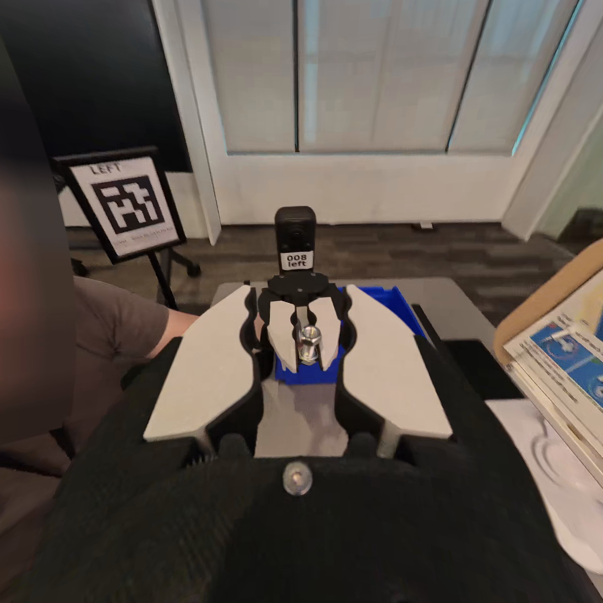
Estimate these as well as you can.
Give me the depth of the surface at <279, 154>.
The distance from the camera to the surface at <279, 154> comes out to 2.53 m.
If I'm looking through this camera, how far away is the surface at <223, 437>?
From where the picture was taken, the surface at <223, 437> is about 0.06 m away.
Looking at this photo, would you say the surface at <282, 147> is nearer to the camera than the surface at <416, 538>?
No
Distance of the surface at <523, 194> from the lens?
Looking through the camera, the surface at <523, 194> is about 2.77 m away.
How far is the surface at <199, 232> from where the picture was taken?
The distance from the camera to the surface at <199, 232> comes out to 2.75 m.
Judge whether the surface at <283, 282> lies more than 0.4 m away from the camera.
No
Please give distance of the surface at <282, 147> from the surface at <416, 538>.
The surface at <416, 538> lies at a distance from the surface at <282, 147> of about 3.00 m.
